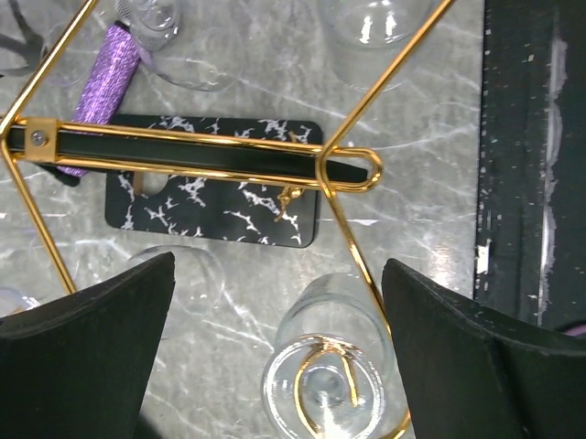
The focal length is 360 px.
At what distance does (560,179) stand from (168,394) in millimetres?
517

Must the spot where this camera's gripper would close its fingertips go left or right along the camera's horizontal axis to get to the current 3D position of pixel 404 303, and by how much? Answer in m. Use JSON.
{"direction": "right", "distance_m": 0.043}

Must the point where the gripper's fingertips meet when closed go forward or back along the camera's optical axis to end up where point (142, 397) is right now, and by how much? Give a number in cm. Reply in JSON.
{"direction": "back", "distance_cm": 3.0}

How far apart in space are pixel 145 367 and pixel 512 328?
110mm

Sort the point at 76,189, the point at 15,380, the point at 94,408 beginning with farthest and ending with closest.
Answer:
the point at 76,189, the point at 94,408, the point at 15,380

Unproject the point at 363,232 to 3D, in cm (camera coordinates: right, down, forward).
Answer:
(8.0, 1.2, 40.3)

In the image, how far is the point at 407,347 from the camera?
0.116m

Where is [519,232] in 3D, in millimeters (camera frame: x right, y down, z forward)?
(238, 11, 371)

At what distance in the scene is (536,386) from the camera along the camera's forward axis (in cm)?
5.6

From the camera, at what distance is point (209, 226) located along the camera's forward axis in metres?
0.417

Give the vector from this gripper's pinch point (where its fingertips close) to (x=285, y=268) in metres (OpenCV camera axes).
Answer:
(-0.002, 0.037, 0.273)

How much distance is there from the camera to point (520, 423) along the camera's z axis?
0.063 m

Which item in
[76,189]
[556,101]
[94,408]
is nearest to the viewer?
[94,408]

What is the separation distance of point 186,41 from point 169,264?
0.379m

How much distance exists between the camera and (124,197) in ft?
1.434

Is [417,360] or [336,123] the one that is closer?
[417,360]

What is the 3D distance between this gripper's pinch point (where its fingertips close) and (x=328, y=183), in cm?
4.2

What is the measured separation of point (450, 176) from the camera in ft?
1.255

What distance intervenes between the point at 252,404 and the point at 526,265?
0.352 meters

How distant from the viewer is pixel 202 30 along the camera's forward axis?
426 mm

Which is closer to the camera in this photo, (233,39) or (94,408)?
(94,408)

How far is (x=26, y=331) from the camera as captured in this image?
71mm

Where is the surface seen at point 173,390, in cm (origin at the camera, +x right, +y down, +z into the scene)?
(-15.3, 21.9, 45.9)

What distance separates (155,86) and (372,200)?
29.9cm

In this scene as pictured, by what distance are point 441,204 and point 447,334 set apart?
1.075 ft

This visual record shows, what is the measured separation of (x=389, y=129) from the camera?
1.285ft

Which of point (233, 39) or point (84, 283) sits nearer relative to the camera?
point (233, 39)
